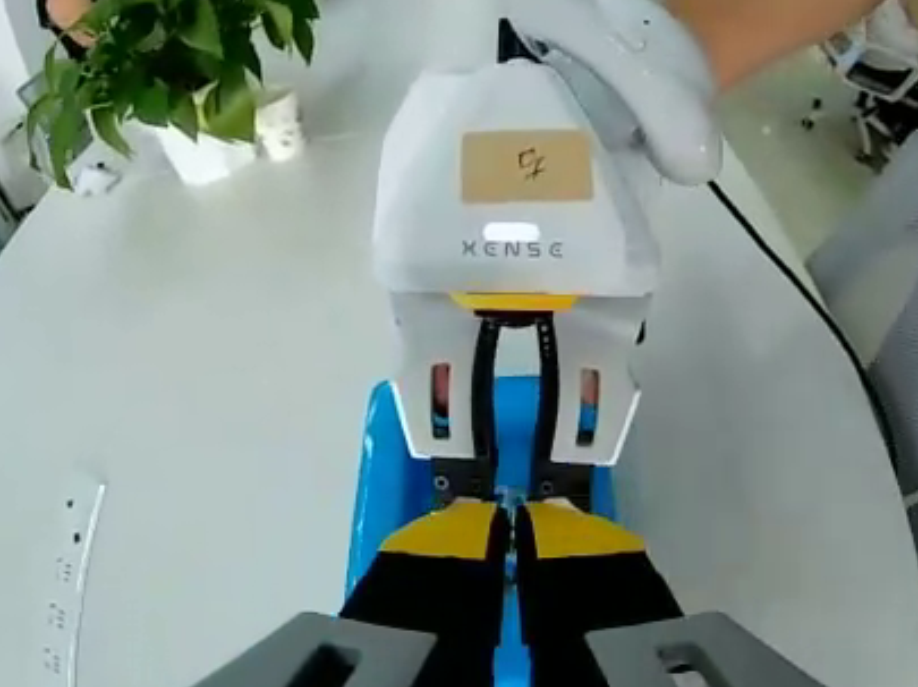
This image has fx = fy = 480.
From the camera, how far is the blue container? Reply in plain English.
Measured from the camera, the blue container is 248 mm away.
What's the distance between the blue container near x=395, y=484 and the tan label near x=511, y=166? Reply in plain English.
Taking depth into account, the blue container near x=395, y=484 and the tan label near x=511, y=166 are 215 mm apart.
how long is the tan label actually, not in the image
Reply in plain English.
The estimate for the length of the tan label is 26 mm.
